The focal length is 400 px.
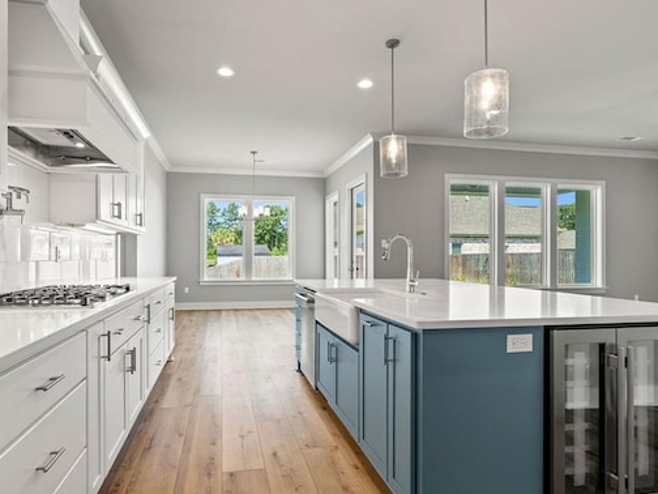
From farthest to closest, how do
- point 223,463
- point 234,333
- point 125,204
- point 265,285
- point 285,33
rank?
point 265,285
point 234,333
point 125,204
point 285,33
point 223,463

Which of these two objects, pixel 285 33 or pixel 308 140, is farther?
pixel 308 140

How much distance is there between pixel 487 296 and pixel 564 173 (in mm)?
5067

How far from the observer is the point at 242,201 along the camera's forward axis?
7881 mm

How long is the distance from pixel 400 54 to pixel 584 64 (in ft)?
5.55

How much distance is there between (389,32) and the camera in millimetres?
2992

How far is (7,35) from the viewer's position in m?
1.38

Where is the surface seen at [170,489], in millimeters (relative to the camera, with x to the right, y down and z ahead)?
(-779, 1185, 1876)

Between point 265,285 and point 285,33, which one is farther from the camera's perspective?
point 265,285

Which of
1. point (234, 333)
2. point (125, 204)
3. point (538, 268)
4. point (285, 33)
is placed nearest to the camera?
point (285, 33)

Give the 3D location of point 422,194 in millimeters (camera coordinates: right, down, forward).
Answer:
(1313, -754, 5813)

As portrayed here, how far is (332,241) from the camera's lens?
7.86 meters

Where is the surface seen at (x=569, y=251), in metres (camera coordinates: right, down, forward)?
(3.78, 0.07, 6.63)

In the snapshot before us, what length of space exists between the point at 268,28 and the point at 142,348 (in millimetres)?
2432

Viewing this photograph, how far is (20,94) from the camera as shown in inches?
59.3

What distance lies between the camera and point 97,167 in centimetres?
241

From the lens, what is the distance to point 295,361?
4144 mm

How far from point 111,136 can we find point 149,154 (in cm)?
373

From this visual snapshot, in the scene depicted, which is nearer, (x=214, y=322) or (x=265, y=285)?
(x=214, y=322)

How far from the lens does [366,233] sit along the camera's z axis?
236 inches

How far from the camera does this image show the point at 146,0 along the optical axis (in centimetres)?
247

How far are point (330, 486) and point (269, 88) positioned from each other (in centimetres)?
343

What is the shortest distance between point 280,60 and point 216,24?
0.70 metres
